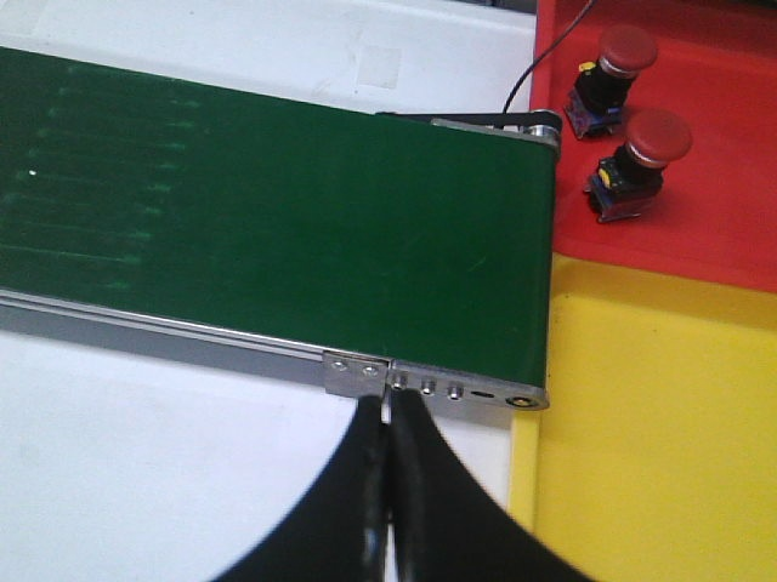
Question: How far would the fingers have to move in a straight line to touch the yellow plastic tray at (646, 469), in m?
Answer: 0.281m

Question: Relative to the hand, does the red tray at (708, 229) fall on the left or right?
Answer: Right

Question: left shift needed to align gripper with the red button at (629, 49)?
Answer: No

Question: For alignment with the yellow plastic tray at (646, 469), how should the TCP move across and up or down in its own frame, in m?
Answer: 0.145m right, 0.153m down

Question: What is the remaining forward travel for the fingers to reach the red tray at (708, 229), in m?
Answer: 0.307m

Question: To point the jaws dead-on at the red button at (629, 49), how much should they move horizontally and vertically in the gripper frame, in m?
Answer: 0.152m right, 0.072m up

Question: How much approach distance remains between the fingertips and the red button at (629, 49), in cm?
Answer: 31.8cm

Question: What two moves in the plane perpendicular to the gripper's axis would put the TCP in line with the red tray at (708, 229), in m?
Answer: 0.219m right, 0.045m down

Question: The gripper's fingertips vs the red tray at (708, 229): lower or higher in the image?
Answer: Lower

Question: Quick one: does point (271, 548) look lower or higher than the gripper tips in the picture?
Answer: Lower

